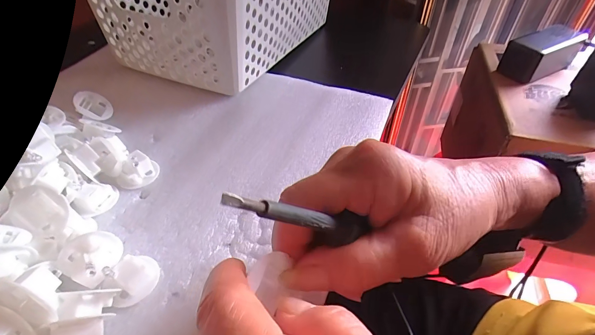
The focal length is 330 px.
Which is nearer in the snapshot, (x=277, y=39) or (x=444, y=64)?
(x=277, y=39)

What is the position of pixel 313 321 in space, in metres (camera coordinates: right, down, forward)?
(0.006, 0.054, 0.117)

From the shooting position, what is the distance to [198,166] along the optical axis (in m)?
0.282

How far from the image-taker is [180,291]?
0.664 ft

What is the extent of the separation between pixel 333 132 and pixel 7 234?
0.811ft

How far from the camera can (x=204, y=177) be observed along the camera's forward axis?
27.2cm

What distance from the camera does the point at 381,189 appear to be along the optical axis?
14.0cm

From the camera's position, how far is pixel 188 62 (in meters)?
0.423

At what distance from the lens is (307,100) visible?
355 millimetres

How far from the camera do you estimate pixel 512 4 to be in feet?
2.177

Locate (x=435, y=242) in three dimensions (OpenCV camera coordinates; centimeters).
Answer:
(6.0, 3.2, 14.3)

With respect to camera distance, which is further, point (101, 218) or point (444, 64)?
point (444, 64)

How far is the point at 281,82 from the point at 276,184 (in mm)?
168

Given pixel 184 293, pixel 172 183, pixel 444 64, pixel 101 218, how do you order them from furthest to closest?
pixel 444 64 → pixel 172 183 → pixel 101 218 → pixel 184 293

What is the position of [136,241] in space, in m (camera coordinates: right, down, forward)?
(-0.110, 0.050, 0.226)

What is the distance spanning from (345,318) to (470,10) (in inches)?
29.39

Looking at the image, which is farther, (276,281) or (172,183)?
(172,183)

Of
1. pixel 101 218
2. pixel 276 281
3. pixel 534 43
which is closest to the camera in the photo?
pixel 276 281

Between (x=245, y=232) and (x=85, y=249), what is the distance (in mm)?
96

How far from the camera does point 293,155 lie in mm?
293

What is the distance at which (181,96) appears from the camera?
364 mm

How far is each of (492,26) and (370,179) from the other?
75.4 cm

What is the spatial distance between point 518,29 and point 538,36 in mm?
269
